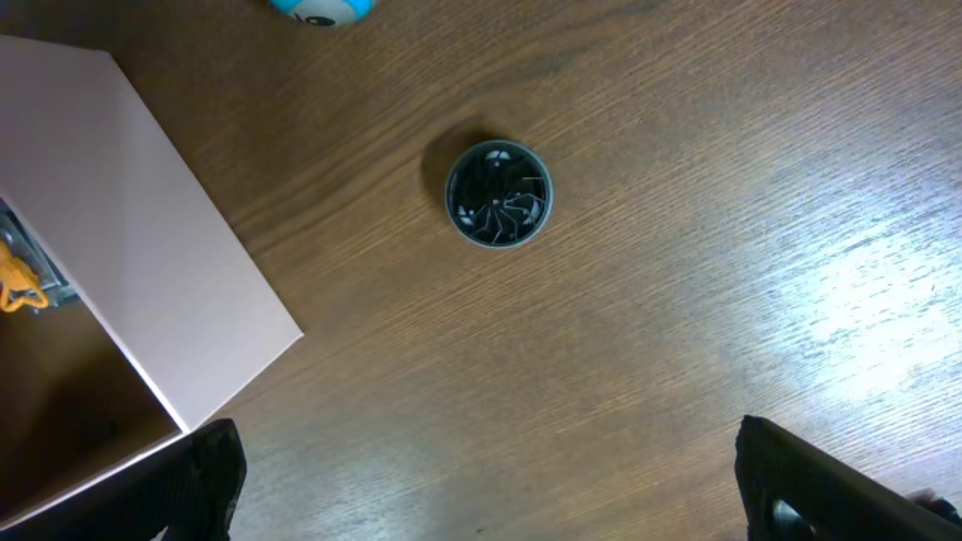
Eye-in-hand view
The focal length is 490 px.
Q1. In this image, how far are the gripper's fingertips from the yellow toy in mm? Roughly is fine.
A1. Roughly 243 mm.

